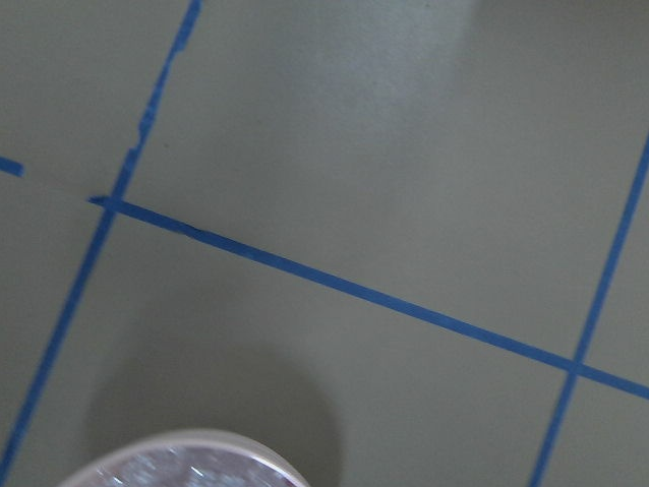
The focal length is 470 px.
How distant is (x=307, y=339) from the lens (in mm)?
377

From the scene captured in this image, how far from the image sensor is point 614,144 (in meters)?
0.408

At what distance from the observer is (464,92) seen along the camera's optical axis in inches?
15.55

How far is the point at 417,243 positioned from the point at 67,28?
0.324m

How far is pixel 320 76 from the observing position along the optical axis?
0.383m

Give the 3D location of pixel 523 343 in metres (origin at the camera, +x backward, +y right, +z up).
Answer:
(-0.395, 0.167, -0.084)

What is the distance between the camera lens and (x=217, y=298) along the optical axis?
37.1cm

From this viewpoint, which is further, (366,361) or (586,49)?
(586,49)

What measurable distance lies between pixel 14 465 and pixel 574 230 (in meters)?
0.483

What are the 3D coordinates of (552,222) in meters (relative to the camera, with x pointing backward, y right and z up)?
(-0.400, 0.195, 0.018)

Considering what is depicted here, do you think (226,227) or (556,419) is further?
(556,419)

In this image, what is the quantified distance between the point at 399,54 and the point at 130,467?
375mm

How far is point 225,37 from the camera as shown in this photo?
37.6cm

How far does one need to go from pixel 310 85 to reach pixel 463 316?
0.228 m

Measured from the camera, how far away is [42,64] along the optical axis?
36.2 cm

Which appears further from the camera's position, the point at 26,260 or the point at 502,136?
the point at 502,136

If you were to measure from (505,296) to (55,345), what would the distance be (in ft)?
1.180

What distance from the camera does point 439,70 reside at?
0.393 meters

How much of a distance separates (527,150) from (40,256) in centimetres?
40.1

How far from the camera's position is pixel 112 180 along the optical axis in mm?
365

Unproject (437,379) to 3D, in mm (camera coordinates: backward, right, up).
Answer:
(-387, 93, -112)
